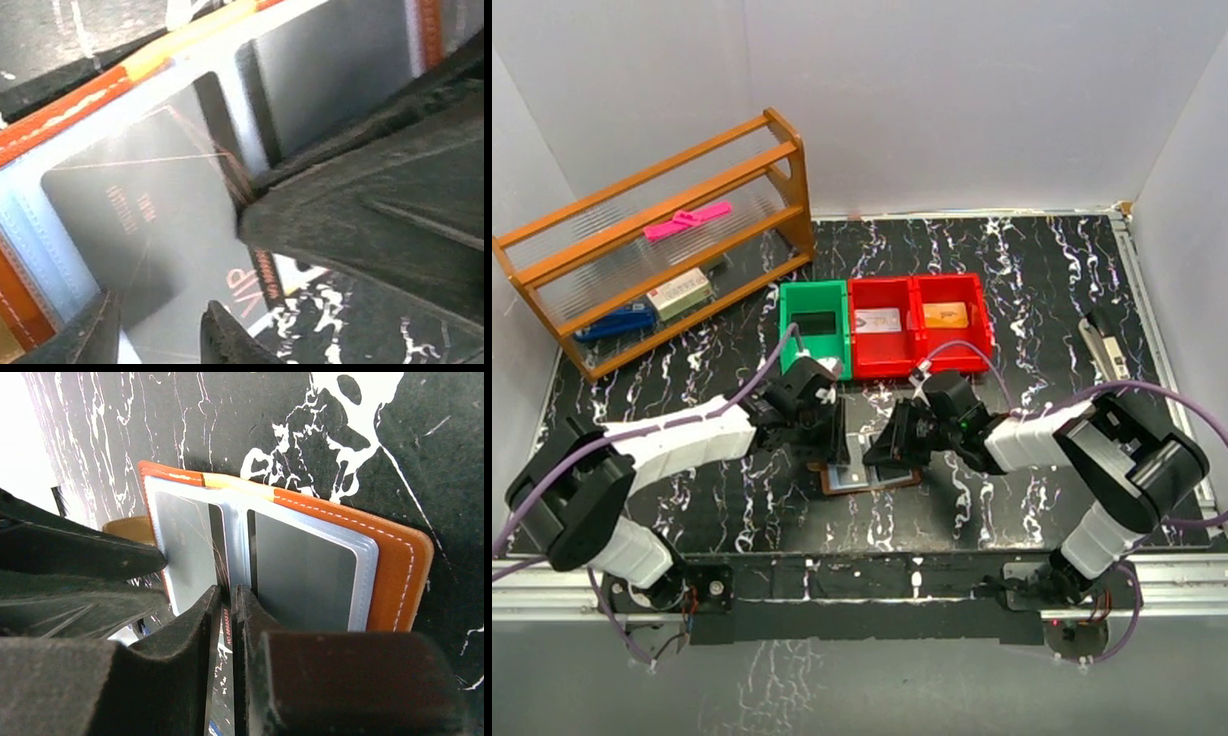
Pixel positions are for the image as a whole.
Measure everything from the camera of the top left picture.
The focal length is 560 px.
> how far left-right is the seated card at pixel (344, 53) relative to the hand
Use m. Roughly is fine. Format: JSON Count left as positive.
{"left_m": -0.05}
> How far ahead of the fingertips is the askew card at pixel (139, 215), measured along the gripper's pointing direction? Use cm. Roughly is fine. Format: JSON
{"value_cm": 2}
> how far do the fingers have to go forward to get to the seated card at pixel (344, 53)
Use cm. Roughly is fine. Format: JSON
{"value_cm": 6}
